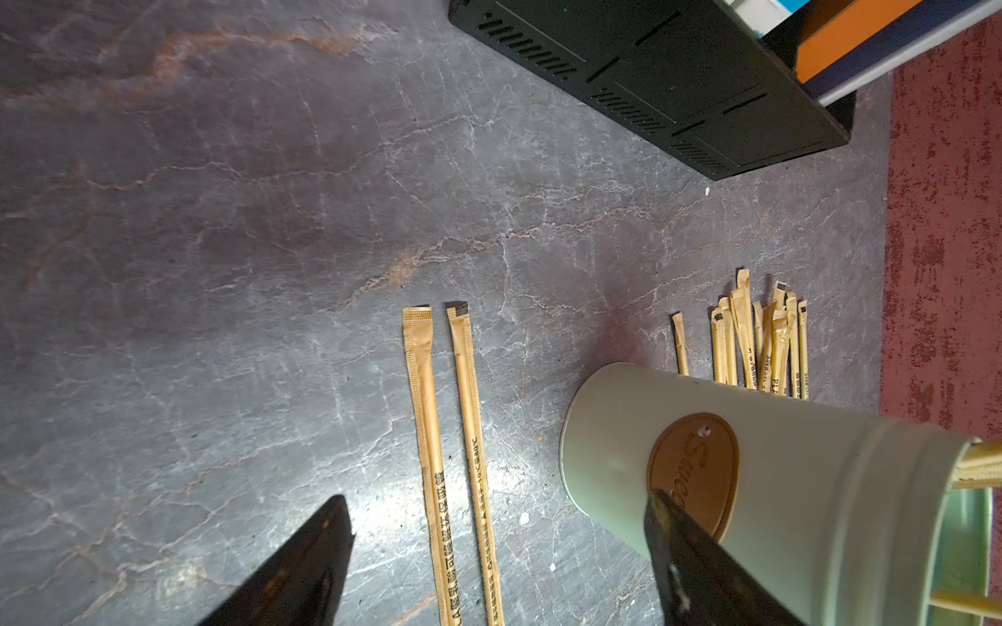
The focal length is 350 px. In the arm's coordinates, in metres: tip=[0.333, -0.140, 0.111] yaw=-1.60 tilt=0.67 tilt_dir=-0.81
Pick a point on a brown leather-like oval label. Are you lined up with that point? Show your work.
Brown leather-like oval label: pixel (698, 465)
Where the gripper would land if lowered straight down: (403, 413)
Gap right in the image ≈ 0.109 m
Gap up in the image ≈ -0.015 m
Image right, in the arm's axes = (cos(yaw), sin(yaw)) = (cos(-1.60), sin(-1.60)) = (-0.029, -1.000)
Image up, in the arm's axes = (-sin(yaw), cos(yaw)) = (1.000, -0.029)
Move = gap right * image right + gap up * image up = 0.109 * (-0.029, -1.000) + (-0.015) * (1.000, -0.029) = (-0.018, -0.109) m
New position = tip + move = (0.333, -0.140) + (-0.018, -0.109) = (0.315, -0.249) m
Length of the move = sqrt((-0.018)^2 + (-0.109)^2) = 0.110 m
Lined up (within 0.02 m)? 0.110 >= 0.02, so no
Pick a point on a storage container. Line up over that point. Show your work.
Storage container: pixel (802, 488)
Where the gripper would land if lowered straight down: (403, 413)
Gap right in the image ≈ 0.114 m
Gap up in the image ≈ -0.011 m
Image right, in the arm's axes = (cos(yaw), sin(yaw)) = (cos(-1.60), sin(-1.60)) = (-0.029, -1.000)
Image up, in the arm's axes = (-sin(yaw), cos(yaw)) = (1.000, -0.029)
Move = gap right * image right + gap up * image up = 0.114 * (-0.029, -1.000) + (-0.011) * (1.000, -0.029) = (-0.014, -0.114) m
New position = tip + move = (0.333, -0.140) + (-0.014, -0.114) = (0.319, -0.254) m
Length of the move = sqrt((-0.014)^2 + (-0.114)^2) = 0.115 m
Lined up before moving (within 0.02 m)? 0.115 >= 0.02, so no
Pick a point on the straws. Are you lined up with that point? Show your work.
Straws: pixel (427, 413)
Where the gripper would land if lowered straight down: (403, 413)
Gap right in the image ≈ 0.012 m
Gap up in the image ≈ -0.001 m
Image right, in the arm's axes = (cos(yaw), sin(yaw)) = (cos(-1.60), sin(-1.60)) = (-0.029, -1.000)
Image up, in the arm's axes = (-sin(yaw), cos(yaw)) = (1.000, -0.029)
Move = gap right * image right + gap up * image up = 0.012 * (-0.029, -1.000) + (-0.001) * (1.000, -0.029) = (-0.001, -0.012) m
New position = tip + move = (0.333, -0.140) + (-0.001, -0.012) = (0.332, -0.152) m
Length of the move = sqrt((-0.001)^2 + (-0.012)^2) = 0.012 m
Lined up (within 0.02 m)? 0.012 < 0.02, so yes
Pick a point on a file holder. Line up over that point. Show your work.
File holder: pixel (677, 71)
Where the gripper would land if lowered straight down: (403, 413)
Gap right in the image ≈ 0.137 m
Gap up in the image ≈ 0.175 m
Image right, in the arm's axes = (cos(yaw), sin(yaw)) = (cos(-1.60), sin(-1.60)) = (-0.029, -1.000)
Image up, in the arm's axes = (-sin(yaw), cos(yaw)) = (1.000, -0.029)
Move = gap right * image right + gap up * image up = 0.137 * (-0.029, -1.000) + 0.175 * (1.000, -0.029) = (0.171, -0.142) m
New position = tip + move = (0.333, -0.140) + (0.171, -0.142) = (0.504, -0.282) m
Length of the move = sqrt(0.171^2 + (-0.142)^2) = 0.222 m
Lined up before moving (within 0.02 m)? 0.222 >= 0.02, so no
